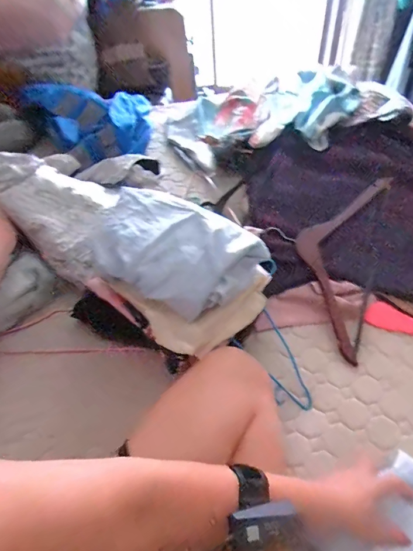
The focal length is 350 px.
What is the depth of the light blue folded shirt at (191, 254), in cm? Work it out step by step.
Endpoints: (100, 214), (247, 287)
Physical size ≈ 27.5 cm
Apparent size = sqrt((247 - 100)^2 + (287 - 214)^2) = 164 px
Distance = focal length * physical size / apparent size = 350 * 27.5 / 164 = 58.7 cm
